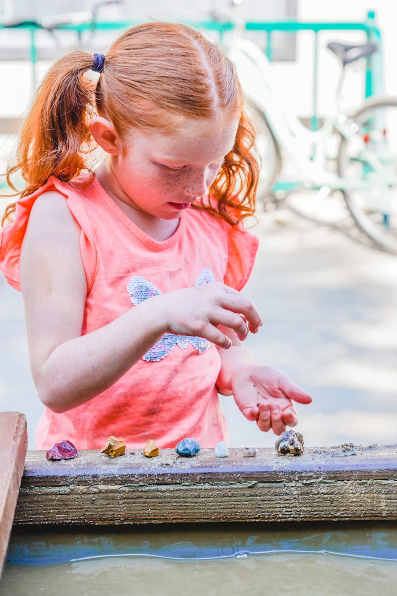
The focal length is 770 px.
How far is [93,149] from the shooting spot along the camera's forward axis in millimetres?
1245

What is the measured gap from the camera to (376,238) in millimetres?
4257

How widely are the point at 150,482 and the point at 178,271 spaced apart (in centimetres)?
48

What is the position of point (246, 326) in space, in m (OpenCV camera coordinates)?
(0.05, 0.03, 0.86)

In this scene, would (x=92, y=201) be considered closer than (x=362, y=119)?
Yes

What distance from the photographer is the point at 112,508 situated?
0.82m

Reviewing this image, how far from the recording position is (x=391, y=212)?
180 inches

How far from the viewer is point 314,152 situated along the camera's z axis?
15.6 ft

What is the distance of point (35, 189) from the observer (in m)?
1.17

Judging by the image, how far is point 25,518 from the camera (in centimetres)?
82

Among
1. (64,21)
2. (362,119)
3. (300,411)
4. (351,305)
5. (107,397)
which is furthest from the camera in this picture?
(64,21)

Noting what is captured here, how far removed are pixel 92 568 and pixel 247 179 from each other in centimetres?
78

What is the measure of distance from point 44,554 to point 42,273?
1.28 feet

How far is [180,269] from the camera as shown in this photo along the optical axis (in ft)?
4.07

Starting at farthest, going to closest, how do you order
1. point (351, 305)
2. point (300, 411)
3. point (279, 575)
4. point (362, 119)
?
point (362, 119), point (351, 305), point (300, 411), point (279, 575)

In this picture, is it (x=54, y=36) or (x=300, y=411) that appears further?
(x=54, y=36)

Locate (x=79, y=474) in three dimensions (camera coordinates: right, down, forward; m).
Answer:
(-0.13, 0.19, 0.82)

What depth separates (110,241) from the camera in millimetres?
1164

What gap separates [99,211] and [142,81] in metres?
0.21

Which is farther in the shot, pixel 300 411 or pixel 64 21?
pixel 64 21

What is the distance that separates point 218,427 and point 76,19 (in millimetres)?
4521

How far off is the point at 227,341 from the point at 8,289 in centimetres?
300

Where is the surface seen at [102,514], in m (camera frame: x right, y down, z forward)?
(-0.10, 0.23, 0.83)
